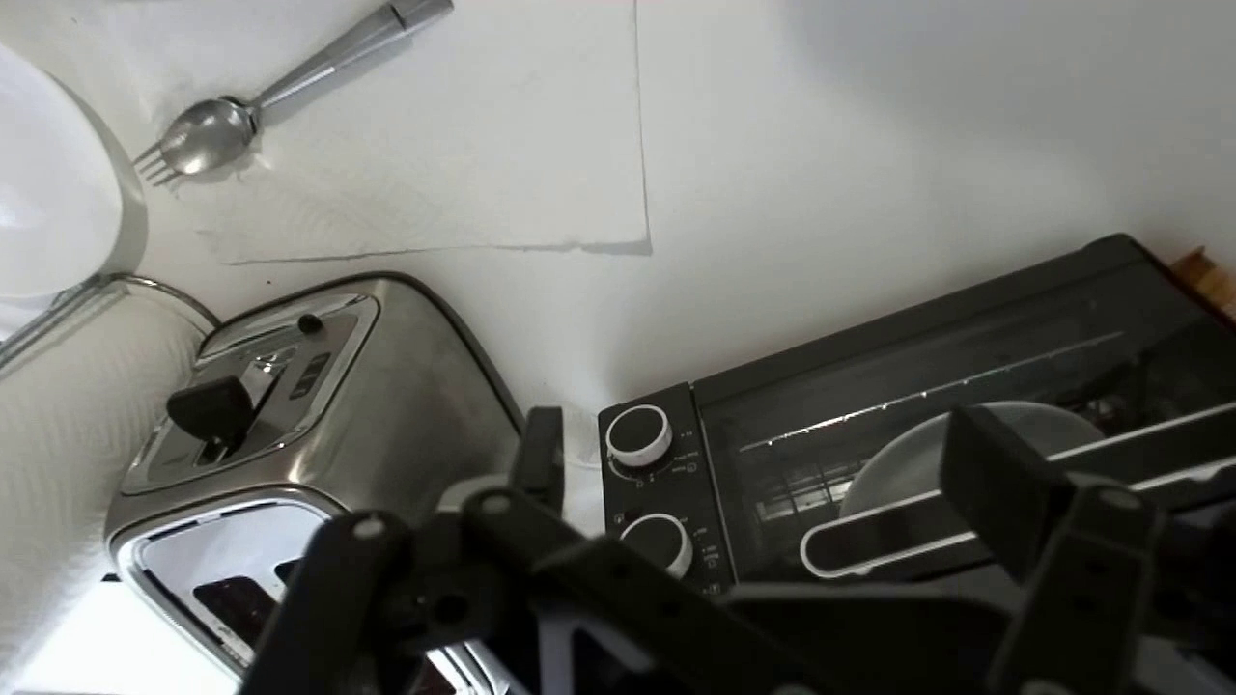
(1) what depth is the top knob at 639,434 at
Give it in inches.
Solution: I'd estimate 17.7 inches.
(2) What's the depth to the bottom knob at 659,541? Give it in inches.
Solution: It's about 15.2 inches away.
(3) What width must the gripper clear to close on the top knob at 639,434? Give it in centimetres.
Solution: Something like 4.1 centimetres.
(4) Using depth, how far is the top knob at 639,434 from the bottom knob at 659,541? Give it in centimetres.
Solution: It's about 8.1 centimetres.
